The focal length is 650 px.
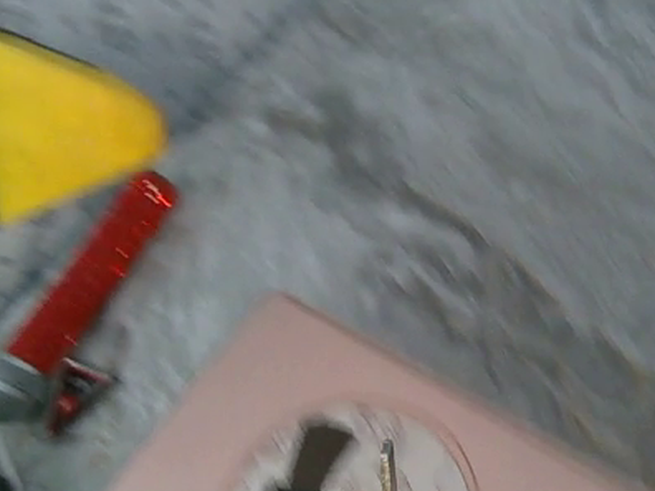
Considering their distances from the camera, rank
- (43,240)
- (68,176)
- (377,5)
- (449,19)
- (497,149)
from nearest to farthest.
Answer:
(68,176) < (497,149) < (449,19) < (377,5) < (43,240)

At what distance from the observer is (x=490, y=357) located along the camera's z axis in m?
0.340

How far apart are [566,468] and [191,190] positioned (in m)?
0.449

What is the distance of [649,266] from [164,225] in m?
0.397

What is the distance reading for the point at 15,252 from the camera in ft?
2.151

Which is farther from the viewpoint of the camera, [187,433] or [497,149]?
[497,149]

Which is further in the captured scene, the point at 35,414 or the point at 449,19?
the point at 449,19

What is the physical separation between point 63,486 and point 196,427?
207 mm

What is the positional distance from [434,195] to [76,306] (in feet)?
0.966

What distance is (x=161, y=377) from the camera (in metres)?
0.461

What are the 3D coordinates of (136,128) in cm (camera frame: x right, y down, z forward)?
(-5.6, -3.4, 19.8)

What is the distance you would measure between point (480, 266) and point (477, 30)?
23.2 cm

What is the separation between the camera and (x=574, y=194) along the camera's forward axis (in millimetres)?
377

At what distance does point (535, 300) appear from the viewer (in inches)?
13.70

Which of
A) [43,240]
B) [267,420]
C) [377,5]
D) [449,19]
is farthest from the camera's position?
[43,240]

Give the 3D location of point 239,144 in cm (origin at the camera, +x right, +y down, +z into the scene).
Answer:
(-7.7, -8.9, 59.4)

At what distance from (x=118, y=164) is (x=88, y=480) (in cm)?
31.4

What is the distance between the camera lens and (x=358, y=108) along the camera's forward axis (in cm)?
53.7

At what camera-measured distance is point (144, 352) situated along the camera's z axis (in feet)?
1.597

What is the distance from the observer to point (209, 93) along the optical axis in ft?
2.335

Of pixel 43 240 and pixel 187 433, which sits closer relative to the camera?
pixel 187 433

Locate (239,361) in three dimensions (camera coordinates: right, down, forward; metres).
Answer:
(-0.042, 0.056, 0.310)

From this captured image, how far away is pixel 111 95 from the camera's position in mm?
196
